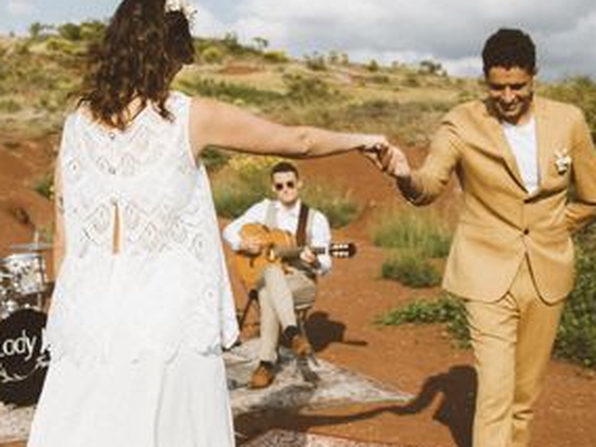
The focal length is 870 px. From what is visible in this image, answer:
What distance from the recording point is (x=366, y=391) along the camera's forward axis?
7626 mm

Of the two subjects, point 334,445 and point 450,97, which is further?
point 450,97

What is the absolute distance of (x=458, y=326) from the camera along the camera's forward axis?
31.4 feet

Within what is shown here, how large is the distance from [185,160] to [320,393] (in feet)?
15.6

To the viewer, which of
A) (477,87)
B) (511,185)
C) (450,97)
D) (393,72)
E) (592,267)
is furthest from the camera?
(393,72)

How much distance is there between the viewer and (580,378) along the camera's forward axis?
8.14m

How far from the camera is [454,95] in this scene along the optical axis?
47.2 meters

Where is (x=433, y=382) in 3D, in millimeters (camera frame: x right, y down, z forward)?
(1192, 1419, 8020)

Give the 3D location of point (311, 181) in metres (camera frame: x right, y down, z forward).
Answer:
(0.28, -0.95, 19.75)

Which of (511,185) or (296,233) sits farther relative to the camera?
(296,233)

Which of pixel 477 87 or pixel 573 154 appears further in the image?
pixel 477 87

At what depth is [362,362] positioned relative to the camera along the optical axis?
8.74 m

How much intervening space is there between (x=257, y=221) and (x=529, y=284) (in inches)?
156

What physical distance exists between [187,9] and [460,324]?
701cm

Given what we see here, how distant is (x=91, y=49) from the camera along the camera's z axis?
314cm

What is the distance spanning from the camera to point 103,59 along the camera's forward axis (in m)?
3.04

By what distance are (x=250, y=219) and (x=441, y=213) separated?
955cm

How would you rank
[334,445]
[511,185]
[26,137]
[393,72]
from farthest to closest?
[393,72] → [26,137] → [334,445] → [511,185]

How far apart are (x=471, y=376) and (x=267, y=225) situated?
91.4 inches

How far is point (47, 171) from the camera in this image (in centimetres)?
2048

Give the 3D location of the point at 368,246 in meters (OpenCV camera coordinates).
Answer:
(1.17, 0.38, 15.05)

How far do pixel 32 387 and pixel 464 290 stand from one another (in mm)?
3761

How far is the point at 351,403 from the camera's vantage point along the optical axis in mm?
7232
